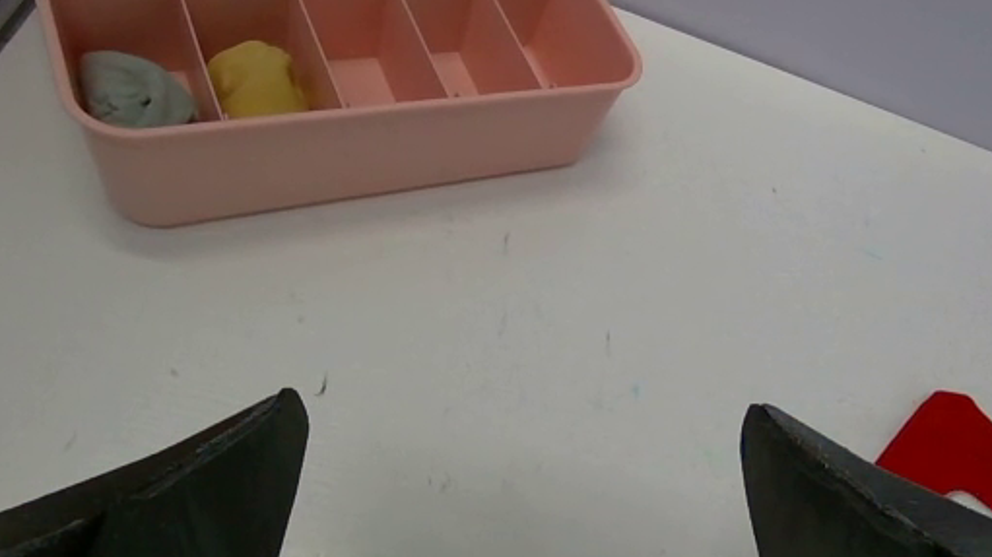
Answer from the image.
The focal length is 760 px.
- measured fingertip distance to the small roll at (131, 90): 34.4 cm
- the pink compartment tray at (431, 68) forward distance from tips along the approach axis: 32.7 cm
- the pink compartment tray left/right of gripper: left
